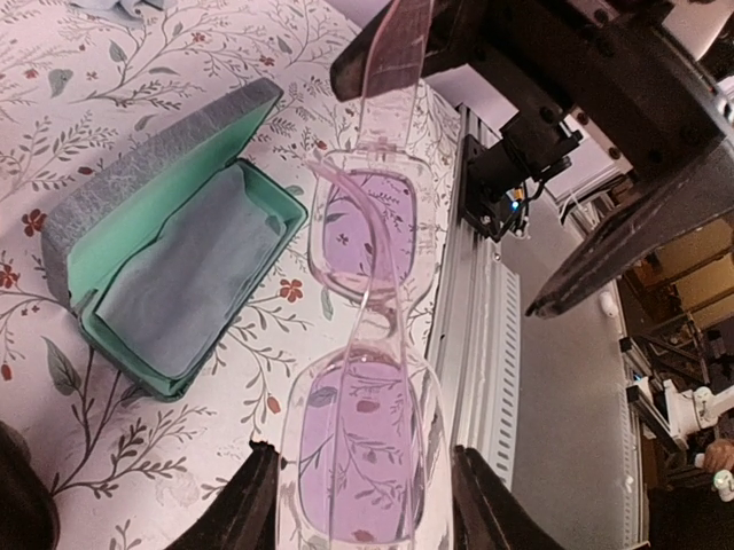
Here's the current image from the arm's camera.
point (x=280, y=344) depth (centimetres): 23.3
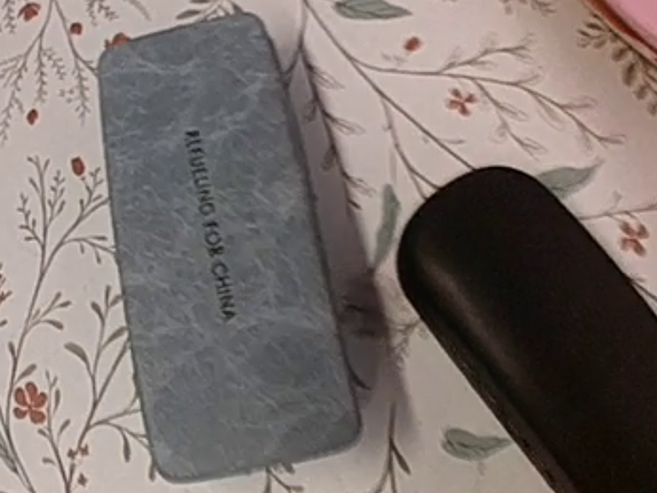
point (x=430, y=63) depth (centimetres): 25.7
